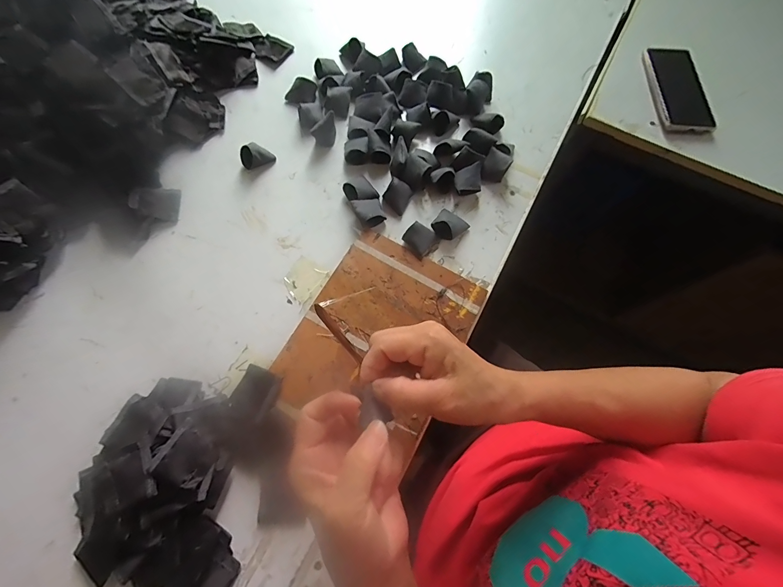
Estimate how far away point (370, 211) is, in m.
0.444
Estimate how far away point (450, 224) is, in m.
0.437
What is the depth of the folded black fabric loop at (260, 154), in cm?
47.8
